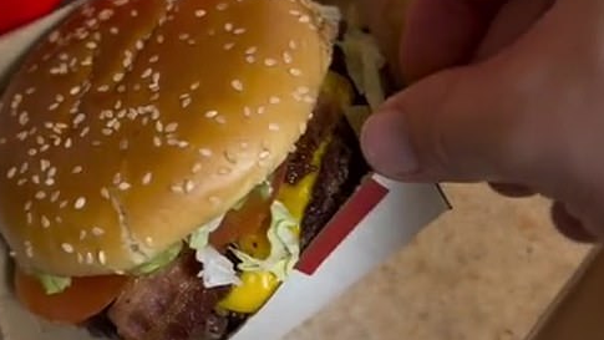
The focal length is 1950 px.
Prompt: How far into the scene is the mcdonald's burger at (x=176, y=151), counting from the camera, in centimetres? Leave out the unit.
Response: 47.3

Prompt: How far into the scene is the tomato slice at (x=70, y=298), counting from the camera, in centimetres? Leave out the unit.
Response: 50.2

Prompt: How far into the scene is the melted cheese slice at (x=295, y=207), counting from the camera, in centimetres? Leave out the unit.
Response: 49.6

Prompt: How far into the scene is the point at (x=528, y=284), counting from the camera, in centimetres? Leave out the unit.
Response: 51.4

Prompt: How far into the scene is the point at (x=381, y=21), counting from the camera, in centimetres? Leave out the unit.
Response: 53.1

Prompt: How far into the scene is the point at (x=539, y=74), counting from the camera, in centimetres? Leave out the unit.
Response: 38.1

